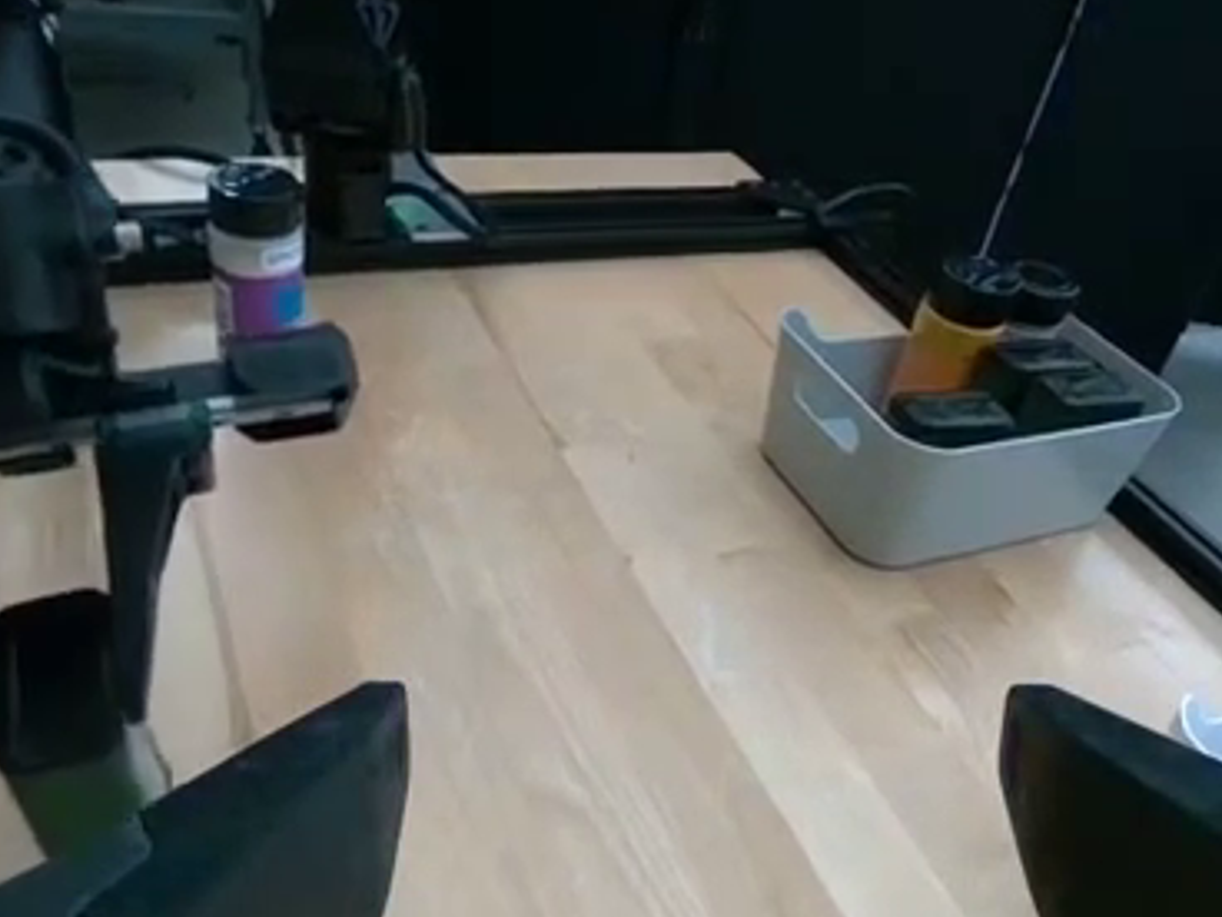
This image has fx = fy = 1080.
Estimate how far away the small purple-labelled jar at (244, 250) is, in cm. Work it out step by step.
True size ~ 4.6 cm
Edge pixels: (210, 250), (303, 250)
Size in pixels = 303 - 210 = 93 px
Distance = focal length * true size / size in pixels = 1080 * 4.6 / 93 = 53.4 cm
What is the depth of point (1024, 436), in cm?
53.2
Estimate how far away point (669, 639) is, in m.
0.497
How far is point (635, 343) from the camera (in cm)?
69.7
